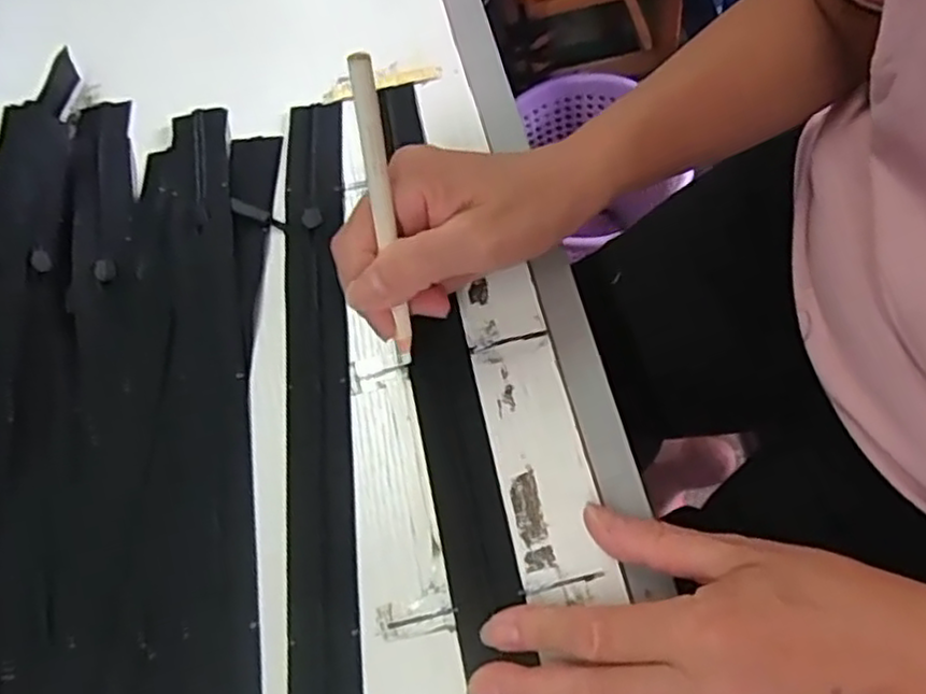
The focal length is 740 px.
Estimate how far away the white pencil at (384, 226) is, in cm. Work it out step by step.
Edge pixels: (357, 52), (407, 362)
Physical span parallel to the image plane ≈ 13.0 cm
Apparent span = sqrt((407 - 357)^2 + (362 - 52)^2) = 314 px
Distance from the camera = focal length * physical span / apparent span = 740 * 13.0 / 314 = 30.6 cm
